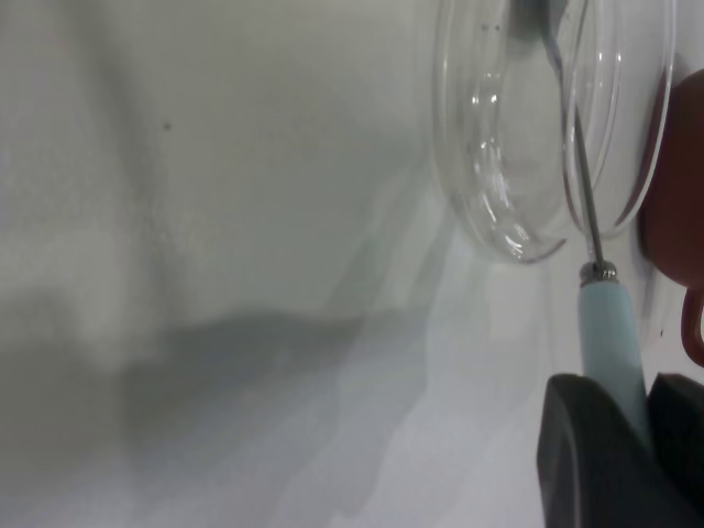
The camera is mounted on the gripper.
1. What's the range from the camera to the point at (117, 461)?
101 mm.
2. Is the gap between the camera and the point at (251, 106) smaller than 80 mm? Yes or no?
No.
3. Estimate the camera's range to the point at (240, 229).
107 mm.
4. What's the z-distance of the point at (602, 40) from the camera?
207 mm.
5. What's the camera's distance to the point at (265, 254)?
112 mm.
6. How much distance separates the camera from the point at (296, 245)?
117 mm.
